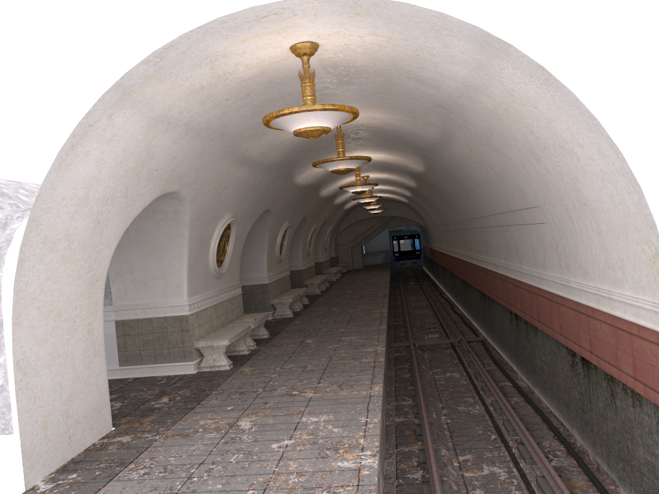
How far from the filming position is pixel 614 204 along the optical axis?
5.11 metres

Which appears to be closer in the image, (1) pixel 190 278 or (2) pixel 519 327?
(1) pixel 190 278

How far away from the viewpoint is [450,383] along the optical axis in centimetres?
1161

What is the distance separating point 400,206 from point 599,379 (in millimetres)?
26979

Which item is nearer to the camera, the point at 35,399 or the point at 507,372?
the point at 35,399

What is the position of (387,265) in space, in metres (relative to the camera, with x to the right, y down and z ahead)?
(3.75, 1.18, 36.79)

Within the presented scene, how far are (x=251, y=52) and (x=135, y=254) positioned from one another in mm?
4789

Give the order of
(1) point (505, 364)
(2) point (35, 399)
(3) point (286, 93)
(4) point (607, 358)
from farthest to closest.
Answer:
(1) point (505, 364) → (3) point (286, 93) → (4) point (607, 358) → (2) point (35, 399)

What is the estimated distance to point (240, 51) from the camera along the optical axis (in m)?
5.65

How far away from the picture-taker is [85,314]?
6.30 metres

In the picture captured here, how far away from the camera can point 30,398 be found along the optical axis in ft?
17.4

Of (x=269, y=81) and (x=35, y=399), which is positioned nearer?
(x=35, y=399)

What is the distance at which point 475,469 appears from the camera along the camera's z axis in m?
7.36

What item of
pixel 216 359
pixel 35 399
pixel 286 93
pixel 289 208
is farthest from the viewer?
pixel 289 208

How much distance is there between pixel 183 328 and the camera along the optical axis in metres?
9.42

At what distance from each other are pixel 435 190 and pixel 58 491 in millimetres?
13409

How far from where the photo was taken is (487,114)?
666 cm

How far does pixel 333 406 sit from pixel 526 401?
4310 millimetres

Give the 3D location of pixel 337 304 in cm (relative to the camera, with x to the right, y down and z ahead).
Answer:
(24, 175, 1738)

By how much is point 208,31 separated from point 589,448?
21.8 feet

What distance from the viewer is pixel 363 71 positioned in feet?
22.4

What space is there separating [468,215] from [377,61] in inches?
334

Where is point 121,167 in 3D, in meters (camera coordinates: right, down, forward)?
(-2.24, -0.86, 6.17)
